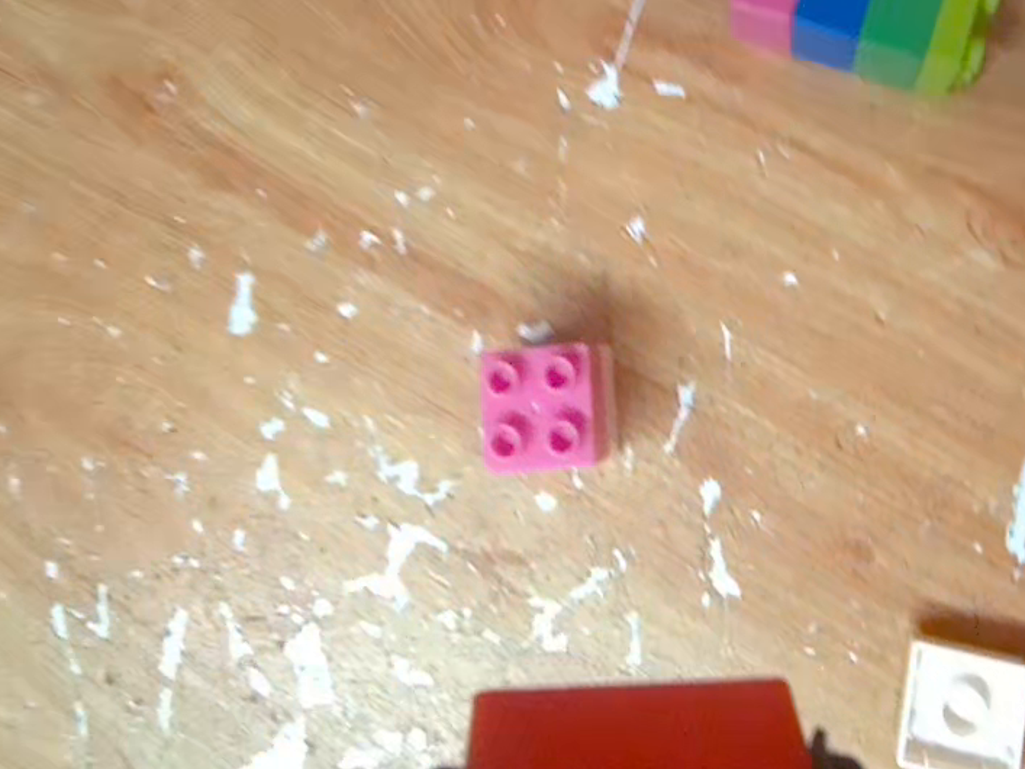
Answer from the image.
need width of the pink brick at (542, 386)
Use centimetres. Tell me briefly. Answer: About 3.7 cm, judging by the image.
what is distance of the pink brick at (542, 386) to the camera
Use centimetres. Tell me briefly. Answer: I'd estimate 27.5 cm.
